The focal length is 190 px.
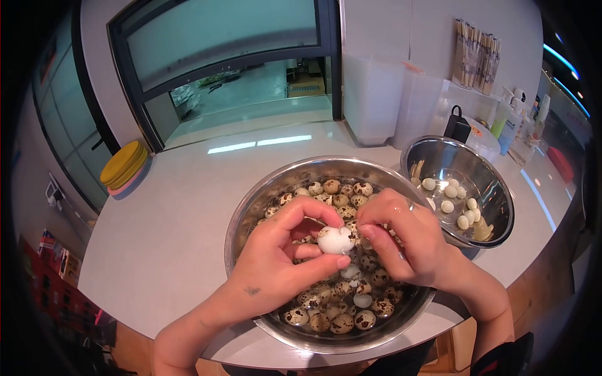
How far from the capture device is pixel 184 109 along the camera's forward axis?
79.9 cm

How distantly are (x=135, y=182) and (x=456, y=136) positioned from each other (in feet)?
3.170

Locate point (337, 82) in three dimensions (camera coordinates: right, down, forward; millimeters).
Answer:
(95, -305, 495)

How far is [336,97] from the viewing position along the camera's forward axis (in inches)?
21.11

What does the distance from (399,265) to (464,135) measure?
439 millimetres

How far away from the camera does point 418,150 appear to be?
0.321 meters

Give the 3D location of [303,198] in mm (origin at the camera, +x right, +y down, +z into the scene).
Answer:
(-1, 9, 141)

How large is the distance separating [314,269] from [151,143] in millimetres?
777

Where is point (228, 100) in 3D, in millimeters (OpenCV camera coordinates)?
(-421, -476, 927)

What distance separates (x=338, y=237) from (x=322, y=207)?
26 millimetres

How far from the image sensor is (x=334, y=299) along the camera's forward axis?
22.2cm

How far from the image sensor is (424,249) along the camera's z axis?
0.111 m

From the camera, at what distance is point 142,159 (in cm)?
48.1

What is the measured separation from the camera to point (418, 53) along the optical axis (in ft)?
1.307

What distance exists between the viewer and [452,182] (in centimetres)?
35.2

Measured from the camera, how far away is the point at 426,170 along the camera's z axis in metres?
0.343

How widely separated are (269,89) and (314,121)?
0.555 m
